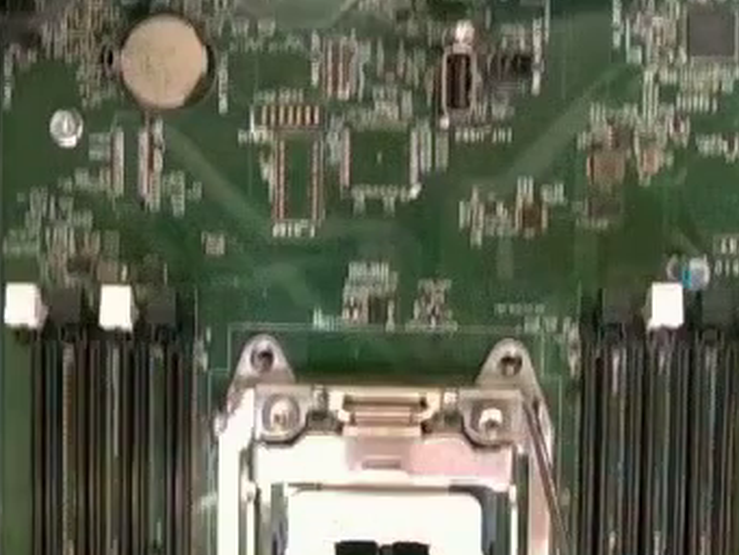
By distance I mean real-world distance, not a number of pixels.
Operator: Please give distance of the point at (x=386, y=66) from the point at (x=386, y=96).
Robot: 7 millimetres
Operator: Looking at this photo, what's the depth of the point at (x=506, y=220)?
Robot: 196 millimetres
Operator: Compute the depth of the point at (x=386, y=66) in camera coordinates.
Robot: 194 millimetres
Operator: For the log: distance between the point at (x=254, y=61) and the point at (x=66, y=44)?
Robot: 44 millimetres
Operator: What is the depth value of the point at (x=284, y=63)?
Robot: 194 millimetres
